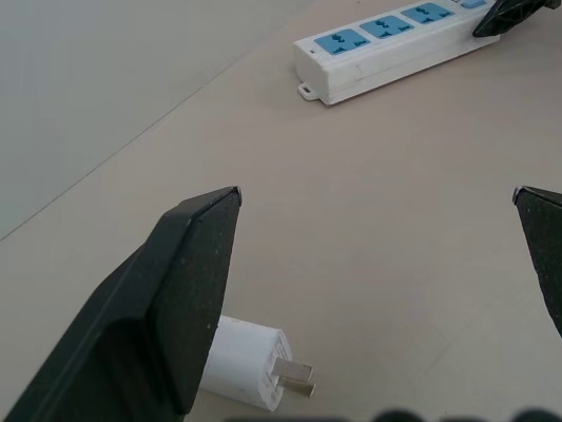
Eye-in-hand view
Prompt: What's the end-to-end length of the power strip seen at (x=343, y=62) in inches? Round it. Answer in JSON.
Response: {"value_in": 6}

Prompt: So how far away from us is the blue switch seen at (x=471, y=2) in this picture in inches? Round it. Answer in JSON.
Response: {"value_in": 13}

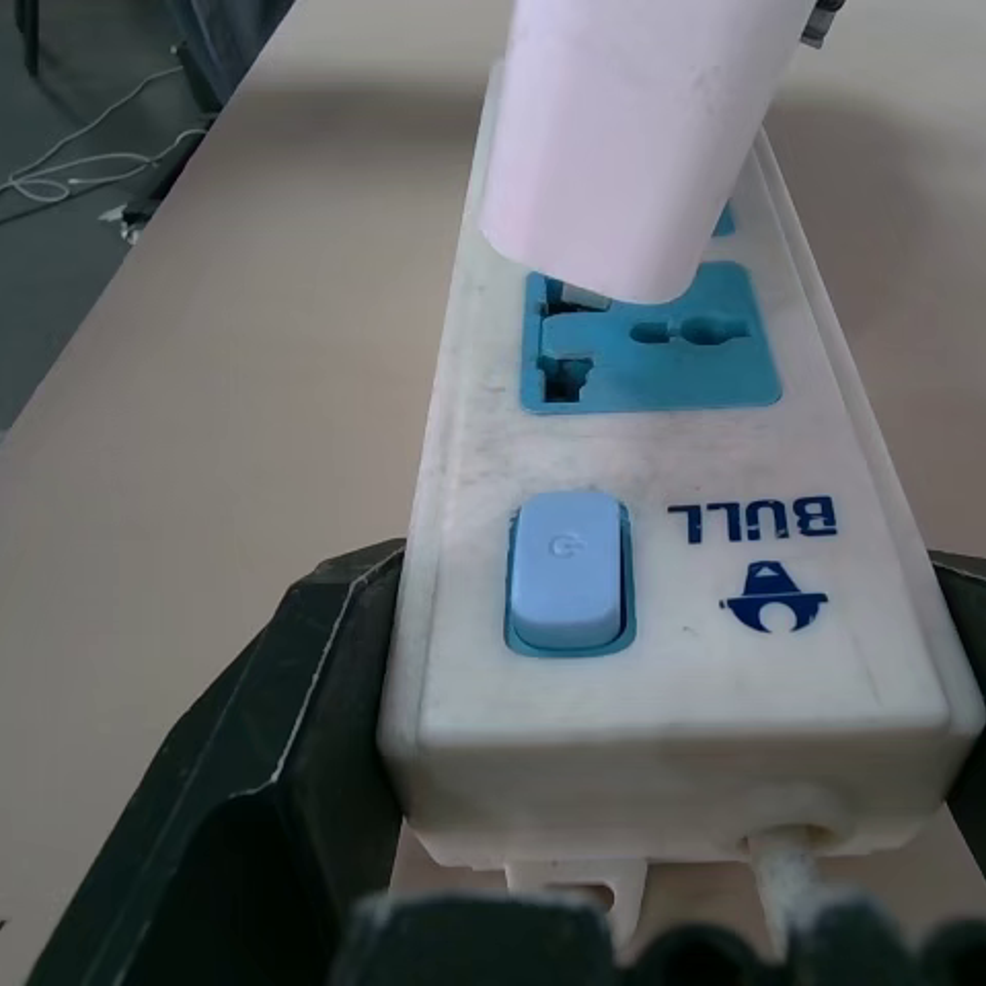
Prompt: So how far away from us is the power strip seen at (x=779, y=683) in this picture in inches? Round it. Answer in JSON.
Response: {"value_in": 3}

